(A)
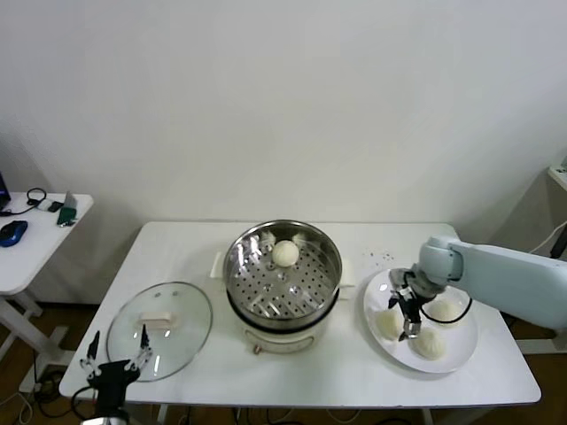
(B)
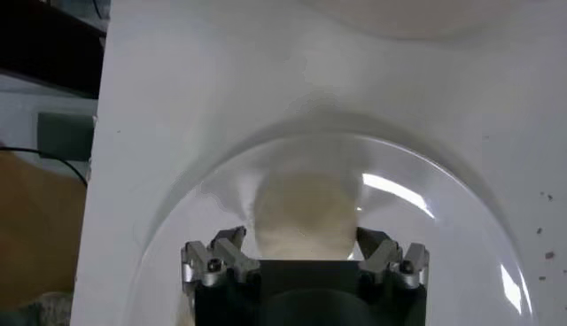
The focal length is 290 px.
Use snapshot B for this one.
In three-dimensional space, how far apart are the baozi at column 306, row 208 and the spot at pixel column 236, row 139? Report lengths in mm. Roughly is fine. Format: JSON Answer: {"estimate_mm": 84}
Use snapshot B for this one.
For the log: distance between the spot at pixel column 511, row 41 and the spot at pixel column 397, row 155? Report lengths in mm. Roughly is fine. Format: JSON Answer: {"estimate_mm": 154}
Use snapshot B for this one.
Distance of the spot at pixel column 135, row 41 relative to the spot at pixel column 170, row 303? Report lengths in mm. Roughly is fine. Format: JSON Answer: {"estimate_mm": 225}
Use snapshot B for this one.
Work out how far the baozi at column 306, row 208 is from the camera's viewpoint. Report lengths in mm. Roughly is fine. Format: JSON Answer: {"estimate_mm": 234}
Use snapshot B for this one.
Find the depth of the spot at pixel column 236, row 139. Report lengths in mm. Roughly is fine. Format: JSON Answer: {"estimate_mm": 250}
